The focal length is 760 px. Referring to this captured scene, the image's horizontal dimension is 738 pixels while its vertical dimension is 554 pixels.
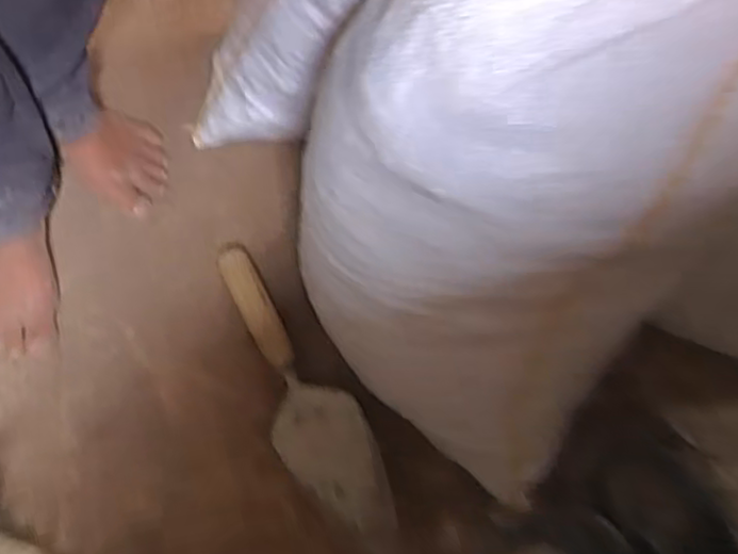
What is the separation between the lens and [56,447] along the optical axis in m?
0.651

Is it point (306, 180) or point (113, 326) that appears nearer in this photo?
point (306, 180)

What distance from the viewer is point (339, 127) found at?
496 millimetres

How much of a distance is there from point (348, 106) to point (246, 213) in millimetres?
336

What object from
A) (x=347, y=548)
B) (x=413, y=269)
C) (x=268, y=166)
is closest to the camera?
(x=413, y=269)

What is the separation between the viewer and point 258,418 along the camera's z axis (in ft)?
2.278

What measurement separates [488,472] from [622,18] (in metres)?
0.407

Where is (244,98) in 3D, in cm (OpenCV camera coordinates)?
(-13.1, -18.5, 77.5)

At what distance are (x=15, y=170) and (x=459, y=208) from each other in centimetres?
42.0

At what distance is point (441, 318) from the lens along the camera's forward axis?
0.556 meters

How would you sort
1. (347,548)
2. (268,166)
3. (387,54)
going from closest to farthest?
(387,54), (347,548), (268,166)

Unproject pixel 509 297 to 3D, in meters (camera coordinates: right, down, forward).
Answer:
(0.087, 0.013, 0.531)

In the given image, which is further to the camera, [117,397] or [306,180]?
[117,397]

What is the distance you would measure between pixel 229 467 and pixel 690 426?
1.403 ft

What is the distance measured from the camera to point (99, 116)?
756mm

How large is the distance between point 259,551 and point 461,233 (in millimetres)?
340

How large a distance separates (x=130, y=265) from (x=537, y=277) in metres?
0.411

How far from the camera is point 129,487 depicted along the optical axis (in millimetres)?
654

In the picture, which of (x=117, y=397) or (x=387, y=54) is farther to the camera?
(x=117, y=397)

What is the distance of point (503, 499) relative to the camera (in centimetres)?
70.7

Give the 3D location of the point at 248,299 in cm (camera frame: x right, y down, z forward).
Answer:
(-11.8, 2.2, 72.5)

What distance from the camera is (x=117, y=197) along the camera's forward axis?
0.751m

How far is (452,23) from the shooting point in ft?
1.367
